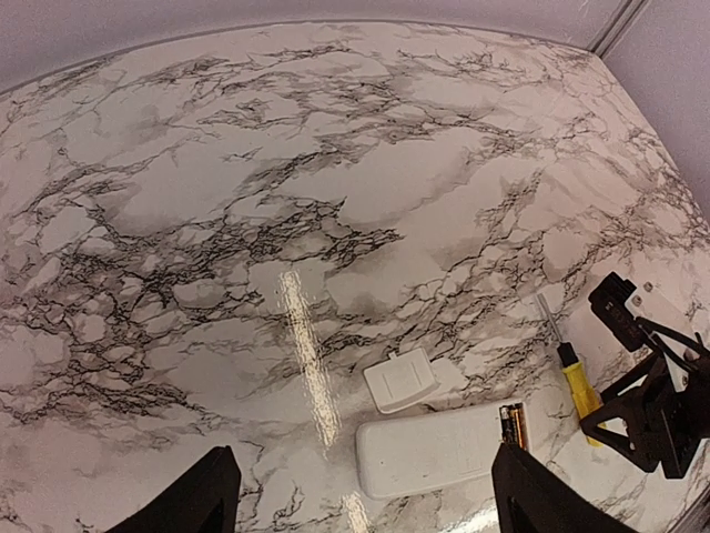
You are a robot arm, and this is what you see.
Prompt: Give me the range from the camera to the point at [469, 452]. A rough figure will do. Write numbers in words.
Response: twenty-three centimetres

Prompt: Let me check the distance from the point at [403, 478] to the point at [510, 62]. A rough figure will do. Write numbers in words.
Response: fifty-three centimetres

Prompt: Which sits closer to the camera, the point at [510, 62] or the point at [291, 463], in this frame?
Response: the point at [291, 463]

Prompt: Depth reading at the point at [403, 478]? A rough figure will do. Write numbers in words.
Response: twenty-two centimetres

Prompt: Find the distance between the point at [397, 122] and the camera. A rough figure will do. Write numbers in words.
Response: thirty-five centimetres

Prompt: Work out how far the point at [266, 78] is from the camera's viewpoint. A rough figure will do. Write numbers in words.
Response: thirty-five centimetres

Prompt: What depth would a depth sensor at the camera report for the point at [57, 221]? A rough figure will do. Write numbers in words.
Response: twenty-five centimetres

